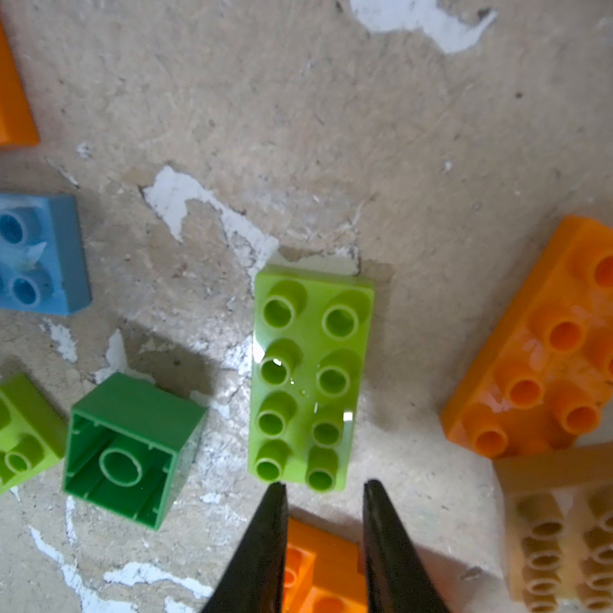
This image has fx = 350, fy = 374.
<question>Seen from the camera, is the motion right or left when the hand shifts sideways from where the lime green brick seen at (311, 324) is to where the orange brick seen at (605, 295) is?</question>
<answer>Right.</answer>
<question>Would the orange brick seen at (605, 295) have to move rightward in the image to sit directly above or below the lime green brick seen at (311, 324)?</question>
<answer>No.</answer>
